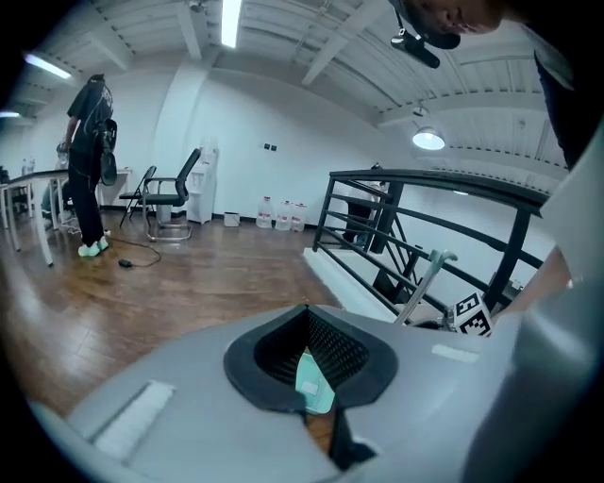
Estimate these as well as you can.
Input: Which is farther away in this picture, the surface at <297, 252> or the surface at <279, 261>?
Output: The surface at <297, 252>.
Input: How far off is the surface at <347, 140> from whoever took this picture?
Output: 220 cm.
Input: Is the surface at <194, 246> in front of the surface at <360, 147>, as seen from the camera? Yes or no?
Output: Yes.
Input: How far away does the surface at <427, 165> sit from the point where this was shot?
Output: 297 cm.
Input: Is the surface at <300, 171> less than 91 cm from the camera? Yes or no?
Output: No.
